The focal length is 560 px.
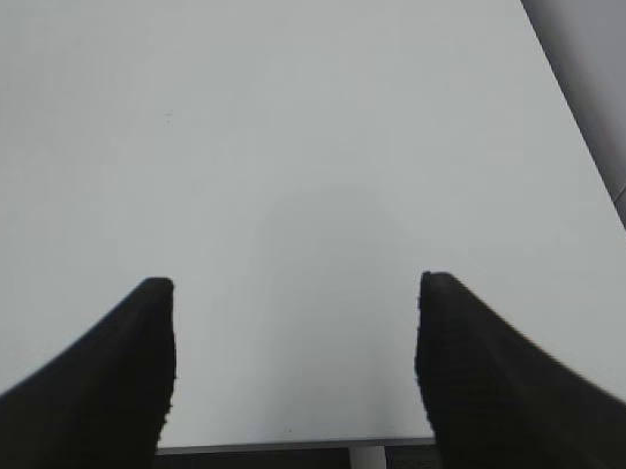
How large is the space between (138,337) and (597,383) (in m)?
0.339

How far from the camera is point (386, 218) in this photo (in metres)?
0.416

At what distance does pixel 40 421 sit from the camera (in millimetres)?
71

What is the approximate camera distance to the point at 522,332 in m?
0.372

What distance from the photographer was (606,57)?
49.7 cm

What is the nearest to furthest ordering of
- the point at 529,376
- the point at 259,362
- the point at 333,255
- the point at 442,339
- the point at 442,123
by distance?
the point at 529,376
the point at 442,339
the point at 259,362
the point at 333,255
the point at 442,123

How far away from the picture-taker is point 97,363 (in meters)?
0.085

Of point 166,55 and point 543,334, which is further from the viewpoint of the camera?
point 166,55

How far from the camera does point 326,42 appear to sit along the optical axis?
1.711 feet

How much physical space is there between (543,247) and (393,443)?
6.93 inches

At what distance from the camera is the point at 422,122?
469 mm

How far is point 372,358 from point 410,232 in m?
0.100

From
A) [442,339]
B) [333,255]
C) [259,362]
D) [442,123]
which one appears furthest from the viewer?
[442,123]

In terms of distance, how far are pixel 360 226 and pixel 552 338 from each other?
0.144 metres

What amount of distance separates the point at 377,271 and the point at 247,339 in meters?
0.100

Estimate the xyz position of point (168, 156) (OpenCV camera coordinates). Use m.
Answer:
(-0.113, -0.061, 0.439)

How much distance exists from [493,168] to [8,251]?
14.17 inches

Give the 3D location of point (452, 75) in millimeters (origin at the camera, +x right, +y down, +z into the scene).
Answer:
(125, -142, 502)

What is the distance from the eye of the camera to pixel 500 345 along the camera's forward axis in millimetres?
91

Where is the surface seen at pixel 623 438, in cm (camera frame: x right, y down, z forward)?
(3.5, 2.3, 6.7)

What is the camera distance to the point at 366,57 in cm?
51.1

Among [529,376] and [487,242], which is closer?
[529,376]

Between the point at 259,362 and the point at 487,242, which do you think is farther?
the point at 487,242
